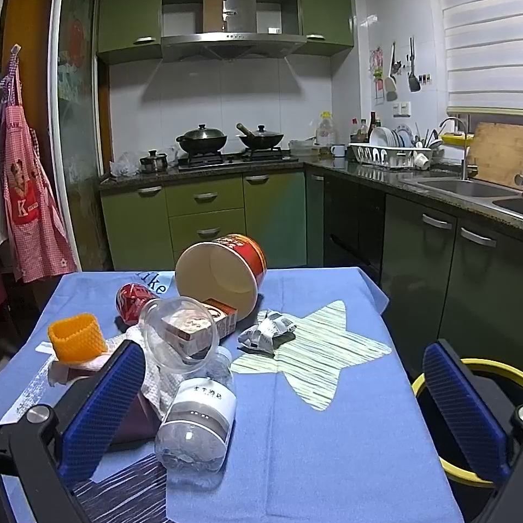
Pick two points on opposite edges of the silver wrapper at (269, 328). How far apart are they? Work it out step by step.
Physical size ≈ 7.1 cm
Edge pixels: (250, 350), (283, 314)
Size in pixels = √((283 − 250)² + (350 − 314)²) = 49 px
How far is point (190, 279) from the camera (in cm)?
51.4
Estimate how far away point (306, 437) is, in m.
0.31
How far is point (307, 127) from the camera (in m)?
2.54
